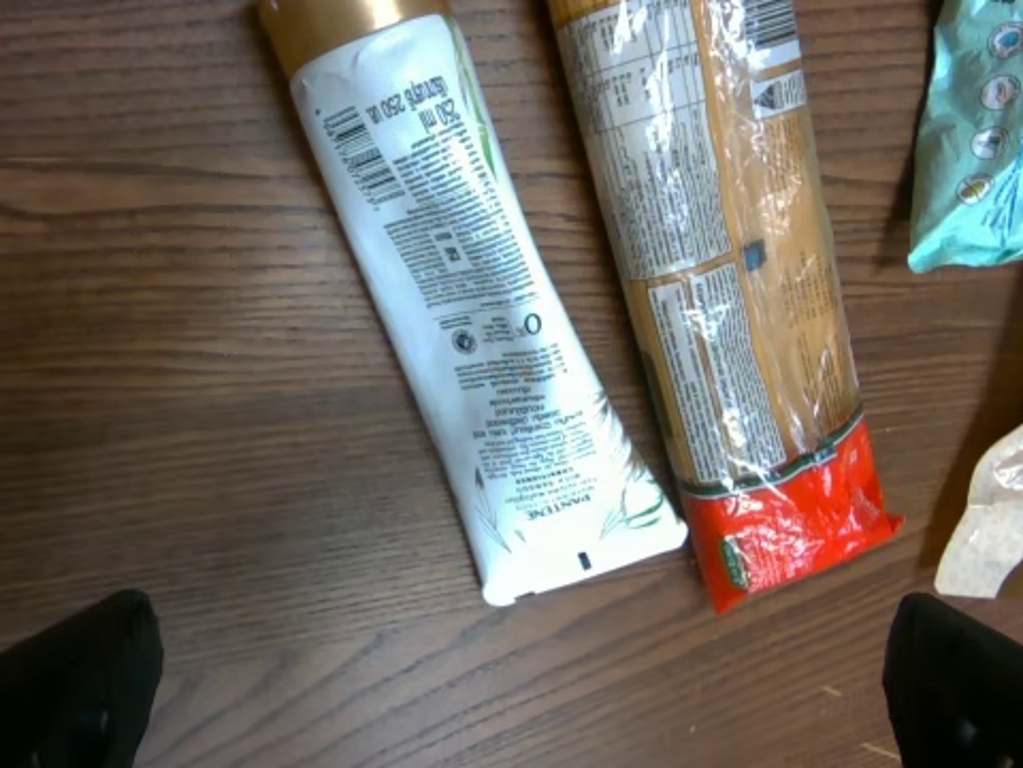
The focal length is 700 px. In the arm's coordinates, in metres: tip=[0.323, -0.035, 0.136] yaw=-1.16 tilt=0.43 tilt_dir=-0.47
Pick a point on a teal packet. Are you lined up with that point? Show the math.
Teal packet: at (1000, 201)
Spot straight below the gripper: (362, 406)
Offset right in the picture ≈ 0.244 m
Offset up in the picture ≈ 0.074 m
Picture right, in the arm's axes = (cos(yaw), sin(yaw)) = (cos(-1.16), sin(-1.16)) = (0.399, -0.917)
Picture up, in the arm's axes = (-sin(yaw), cos(yaw)) = (0.917, 0.399)
Move = offset right × picture right + offset up × picture up = 0.244 × (0.399, -0.917) + 0.074 × (0.917, 0.399) = (0.165, -0.194) m
Target = tip + move = (0.323, -0.035) + (0.165, -0.194) = (0.488, -0.229) m
Distance to move = √(0.165² + (-0.194)²) = 0.255 m
Lined up (within 0.02 m)? 0.255 ≥ 0.02, so no
